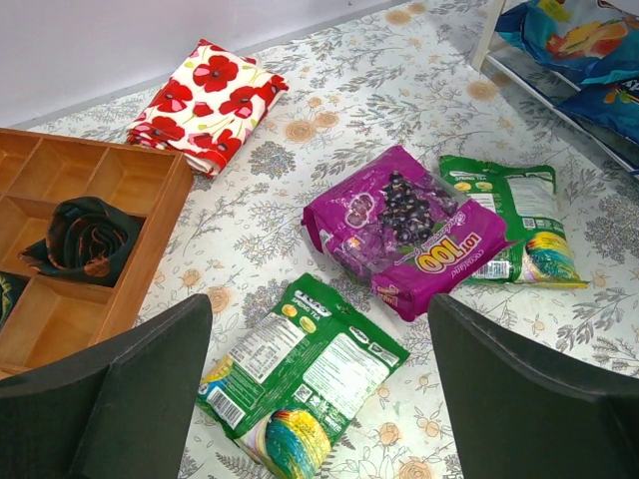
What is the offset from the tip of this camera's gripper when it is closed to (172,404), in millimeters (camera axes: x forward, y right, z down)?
(-39, -39, 22)

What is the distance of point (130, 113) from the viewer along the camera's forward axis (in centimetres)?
59.1

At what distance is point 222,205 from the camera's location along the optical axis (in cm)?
50.5

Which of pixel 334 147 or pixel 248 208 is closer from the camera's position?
pixel 248 208

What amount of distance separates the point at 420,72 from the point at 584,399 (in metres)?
0.627

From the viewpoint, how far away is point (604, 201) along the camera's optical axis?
0.493 metres

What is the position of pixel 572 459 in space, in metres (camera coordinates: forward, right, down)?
(0.063, 0.039, 0.033)

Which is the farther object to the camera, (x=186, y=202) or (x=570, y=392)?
(x=186, y=202)

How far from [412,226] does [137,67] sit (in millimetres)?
467

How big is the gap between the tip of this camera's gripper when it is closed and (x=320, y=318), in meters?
0.264

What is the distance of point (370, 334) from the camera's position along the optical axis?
1.336ft

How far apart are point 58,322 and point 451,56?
2.021ft

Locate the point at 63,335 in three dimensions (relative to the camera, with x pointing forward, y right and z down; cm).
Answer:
(42.4, -25.2, 9.5)

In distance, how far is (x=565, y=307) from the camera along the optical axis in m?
0.428

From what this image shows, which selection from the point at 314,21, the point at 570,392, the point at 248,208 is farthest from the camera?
the point at 314,21

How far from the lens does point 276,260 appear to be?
1.526ft

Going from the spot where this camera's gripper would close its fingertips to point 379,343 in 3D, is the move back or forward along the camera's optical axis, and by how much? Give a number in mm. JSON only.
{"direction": "forward", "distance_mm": 254}

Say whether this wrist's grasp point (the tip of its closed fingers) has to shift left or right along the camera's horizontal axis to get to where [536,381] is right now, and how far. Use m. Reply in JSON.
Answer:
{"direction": "right", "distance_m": 0.037}

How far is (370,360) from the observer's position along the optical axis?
15.21 inches

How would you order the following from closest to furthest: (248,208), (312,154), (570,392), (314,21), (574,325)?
(570,392) → (574,325) → (248,208) → (312,154) → (314,21)

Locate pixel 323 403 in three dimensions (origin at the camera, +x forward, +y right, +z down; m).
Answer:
(0.362, 0.004, 0.139)

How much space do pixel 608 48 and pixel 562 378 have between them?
0.535 metres

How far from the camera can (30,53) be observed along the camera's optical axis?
1.777 ft

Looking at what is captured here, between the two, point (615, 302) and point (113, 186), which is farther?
point (113, 186)

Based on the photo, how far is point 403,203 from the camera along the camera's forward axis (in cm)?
42.6

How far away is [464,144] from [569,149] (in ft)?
0.435

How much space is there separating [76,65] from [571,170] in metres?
0.654
